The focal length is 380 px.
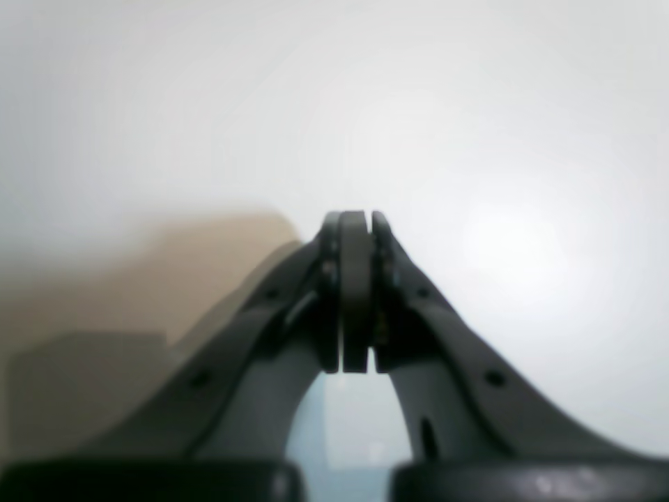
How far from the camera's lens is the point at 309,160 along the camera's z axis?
135 millimetres

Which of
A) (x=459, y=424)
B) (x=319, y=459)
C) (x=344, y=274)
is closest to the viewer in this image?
(x=459, y=424)

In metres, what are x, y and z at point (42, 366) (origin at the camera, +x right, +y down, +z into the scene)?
(-0.098, 0.039, 0.130)

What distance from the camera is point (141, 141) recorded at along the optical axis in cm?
13.0

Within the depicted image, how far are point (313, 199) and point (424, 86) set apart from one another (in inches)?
2.32

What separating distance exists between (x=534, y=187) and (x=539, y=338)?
60mm

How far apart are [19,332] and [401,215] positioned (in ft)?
0.445

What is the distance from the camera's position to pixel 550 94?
0.476 feet

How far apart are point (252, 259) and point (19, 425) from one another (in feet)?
0.313

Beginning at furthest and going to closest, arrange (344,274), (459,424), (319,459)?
(319,459)
(344,274)
(459,424)

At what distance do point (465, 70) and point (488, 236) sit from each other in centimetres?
6.3

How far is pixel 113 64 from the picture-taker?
12.9cm

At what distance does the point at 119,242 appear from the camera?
0.130m

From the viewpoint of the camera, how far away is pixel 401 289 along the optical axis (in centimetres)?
8.6

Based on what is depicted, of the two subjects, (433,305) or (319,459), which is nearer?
(433,305)

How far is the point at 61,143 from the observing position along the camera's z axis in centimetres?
12.8

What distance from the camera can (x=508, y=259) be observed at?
0.144 meters

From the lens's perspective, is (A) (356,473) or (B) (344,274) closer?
(B) (344,274)

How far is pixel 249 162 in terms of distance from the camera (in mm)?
133

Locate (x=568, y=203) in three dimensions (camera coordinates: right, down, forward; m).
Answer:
(0.093, -0.019, 0.147)

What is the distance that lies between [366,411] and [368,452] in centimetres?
1.6

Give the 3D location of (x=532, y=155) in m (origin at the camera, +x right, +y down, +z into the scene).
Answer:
(0.078, -0.037, 0.145)

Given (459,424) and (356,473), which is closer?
(459,424)
